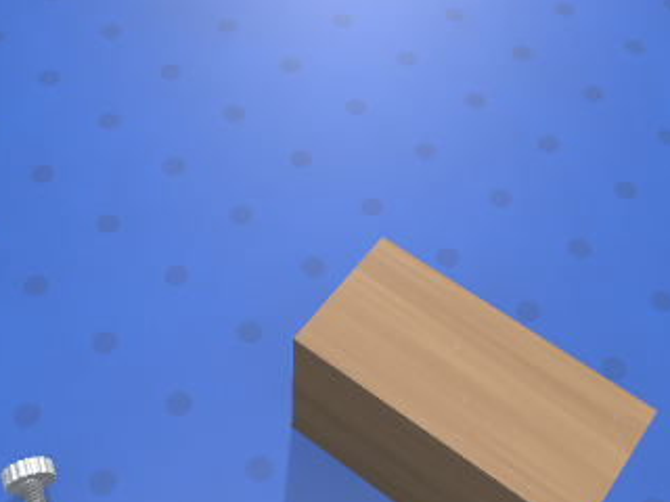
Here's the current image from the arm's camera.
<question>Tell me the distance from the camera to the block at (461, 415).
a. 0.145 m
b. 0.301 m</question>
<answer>a</answer>
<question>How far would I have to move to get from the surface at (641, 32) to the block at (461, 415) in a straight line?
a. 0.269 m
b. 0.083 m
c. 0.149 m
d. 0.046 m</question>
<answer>c</answer>
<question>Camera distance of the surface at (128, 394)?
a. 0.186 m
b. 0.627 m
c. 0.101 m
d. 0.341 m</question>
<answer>a</answer>
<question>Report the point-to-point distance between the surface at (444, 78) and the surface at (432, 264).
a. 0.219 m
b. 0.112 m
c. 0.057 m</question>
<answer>c</answer>
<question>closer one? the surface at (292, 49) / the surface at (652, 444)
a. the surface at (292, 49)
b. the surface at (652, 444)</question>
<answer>b</answer>
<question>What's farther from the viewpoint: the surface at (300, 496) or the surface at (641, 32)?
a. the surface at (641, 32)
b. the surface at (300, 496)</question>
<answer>a</answer>
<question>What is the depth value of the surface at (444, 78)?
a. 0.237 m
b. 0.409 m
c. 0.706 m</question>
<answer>a</answer>
